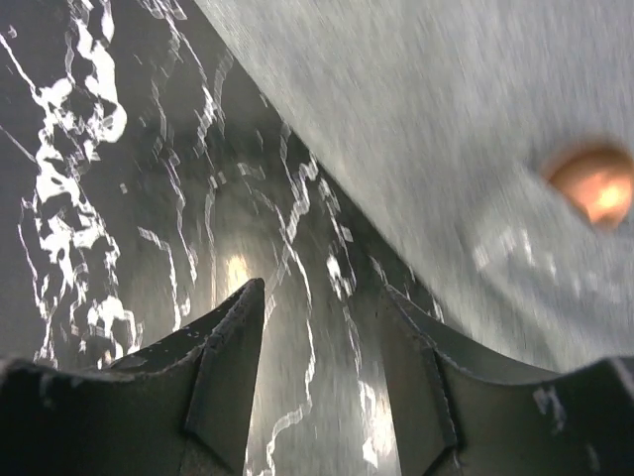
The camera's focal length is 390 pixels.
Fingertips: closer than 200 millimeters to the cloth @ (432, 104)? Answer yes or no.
Yes
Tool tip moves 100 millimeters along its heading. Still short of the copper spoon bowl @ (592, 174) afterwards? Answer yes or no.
No
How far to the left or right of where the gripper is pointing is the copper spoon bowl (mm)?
Right by 121 millimeters
